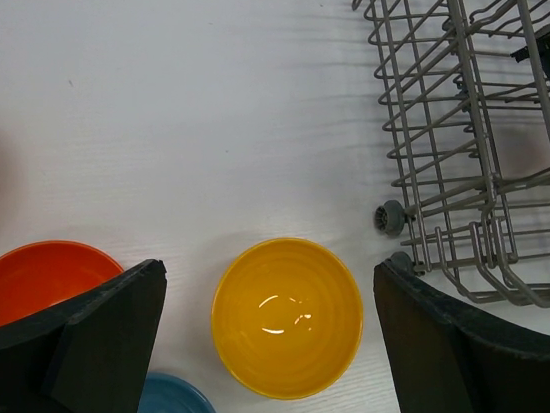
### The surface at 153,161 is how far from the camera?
0.359 meters

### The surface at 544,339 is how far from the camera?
0.071 meters

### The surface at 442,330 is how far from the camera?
0.084 meters

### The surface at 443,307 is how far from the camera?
0.093 meters

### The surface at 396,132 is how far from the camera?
0.425 meters

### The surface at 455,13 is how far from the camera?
0.276 meters

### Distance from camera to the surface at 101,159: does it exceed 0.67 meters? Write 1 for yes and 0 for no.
0

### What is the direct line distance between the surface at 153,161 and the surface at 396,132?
0.254 meters

